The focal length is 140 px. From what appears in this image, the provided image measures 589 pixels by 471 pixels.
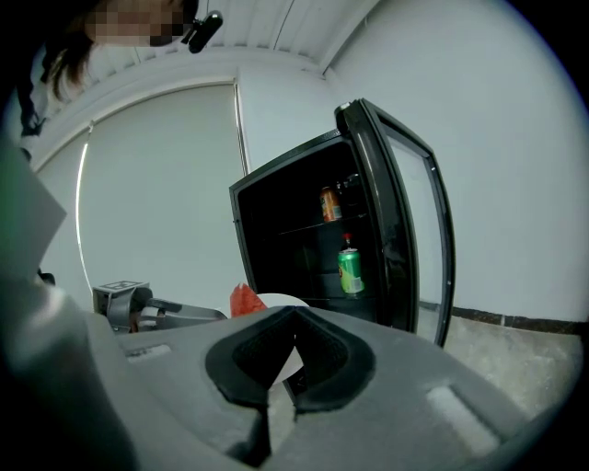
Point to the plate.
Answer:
(286, 300)

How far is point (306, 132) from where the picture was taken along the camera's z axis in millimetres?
888

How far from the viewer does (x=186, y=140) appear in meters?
0.774

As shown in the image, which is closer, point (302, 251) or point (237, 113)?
point (302, 251)

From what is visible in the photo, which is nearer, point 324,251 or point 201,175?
point 324,251

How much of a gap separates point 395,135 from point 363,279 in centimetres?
33.6

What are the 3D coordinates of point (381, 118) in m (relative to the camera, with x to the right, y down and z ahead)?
(0.142, -0.198, 0.167)

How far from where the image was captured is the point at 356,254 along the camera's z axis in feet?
1.101

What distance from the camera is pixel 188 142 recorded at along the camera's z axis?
78.0cm

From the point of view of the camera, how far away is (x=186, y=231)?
773 mm

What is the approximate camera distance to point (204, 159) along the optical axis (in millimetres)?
826

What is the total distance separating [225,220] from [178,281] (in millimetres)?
521

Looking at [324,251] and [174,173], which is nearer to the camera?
[324,251]

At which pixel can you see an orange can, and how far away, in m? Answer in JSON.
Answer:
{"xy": [329, 203], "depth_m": 0.408}

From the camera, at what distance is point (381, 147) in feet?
0.498

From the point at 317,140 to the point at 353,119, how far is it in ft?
0.293

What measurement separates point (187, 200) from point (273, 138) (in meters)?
0.716

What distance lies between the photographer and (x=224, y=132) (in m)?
0.872

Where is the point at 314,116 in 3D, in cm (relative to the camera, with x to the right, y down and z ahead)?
(14.8, -97.2, 90.6)
